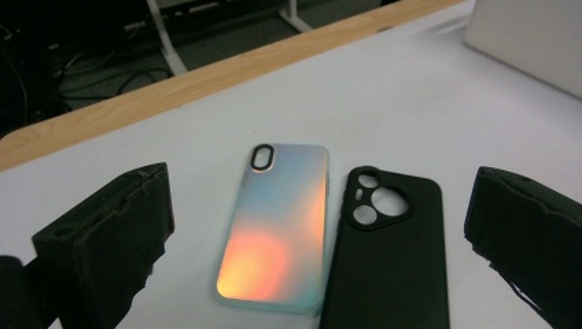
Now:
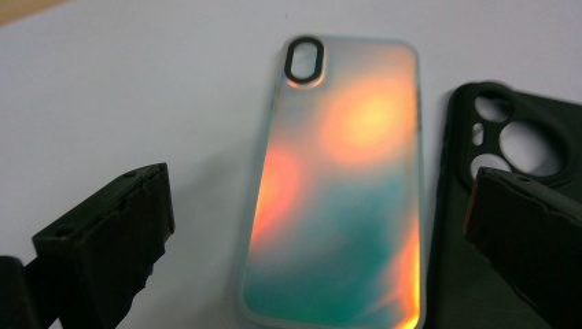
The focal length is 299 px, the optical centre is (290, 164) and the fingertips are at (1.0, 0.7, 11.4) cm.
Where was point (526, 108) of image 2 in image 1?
[386, 180]
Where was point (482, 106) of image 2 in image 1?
[362, 179]
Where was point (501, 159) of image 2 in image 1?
[372, 208]
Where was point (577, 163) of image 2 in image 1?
[415, 209]
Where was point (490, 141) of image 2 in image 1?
[366, 198]
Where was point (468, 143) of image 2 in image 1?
[353, 199]
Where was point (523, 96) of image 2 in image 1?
[385, 173]
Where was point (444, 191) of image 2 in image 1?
[340, 228]
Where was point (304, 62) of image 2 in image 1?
[262, 158]
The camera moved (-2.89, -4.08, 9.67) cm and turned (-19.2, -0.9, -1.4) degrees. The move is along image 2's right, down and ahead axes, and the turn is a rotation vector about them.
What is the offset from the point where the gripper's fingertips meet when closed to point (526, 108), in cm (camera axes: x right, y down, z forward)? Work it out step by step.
Match in image 1: (386, 180)
Lens distortion: small
Corrected for the turn = (386, 180) rotated by (19.2, 0.9, 1.4) degrees = (396, 80)
Shift in x = 396 - 526 = -130 px
Pixels from centre = 396 - 290 = 106 px
Depth = (focal length × move right - pixels from centre × move ahead) / shift = (299 × (-2.89) - 106 × 9.67) / (-130) = (-864.11 - 1025.02) / (-130) = -1889.13 / (-130) = 14.5 cm
Right of the camera ≈ 11.6 cm
Down from the camera ≈ -2.8 cm
Offset = (right, down, depth) - fingertips = (11.6, -2.8, 14.5) - (1.0, 0.7, 11.4) = (10.6, -3.5, 3.1) cm
Is that point where the fingertips would close? no
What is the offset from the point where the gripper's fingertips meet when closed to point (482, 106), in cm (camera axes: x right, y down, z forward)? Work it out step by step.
Match in image 1: (362, 179)
Lens distortion: small
Corrected for the turn = (362, 179) rotated by (19.2, 0.9, 1.4) degrees = (371, 78)
Shift in x = 371 - 482 = -111 px
Pixels from centre = 371 - 290 = 81 px
Depth = (focal length × move right - pixels from centre × move ahead) / shift = (299 × (-2.89) - 81 × 9.67) / (-111) = (-864.11 - 783.27) / (-111) = -1647.38 / (-111) = 14.8 cm
Right of the camera = (x - centre x) × depth / focal length = (482 - 290) × 14.8 / 299 = 9.5 cm
Down from the camera = (y - centre y) × depth / focal length = (106 - 164) × 14.8 / 299 = -2.9 cm
Offset = (right, down, depth) - fingertips = (9.5, -2.9, 14.8) - (1.0, 0.7, 11.4) = (8.5, -3.6, 3.4) cm
Is that point where the fingertips would close? no
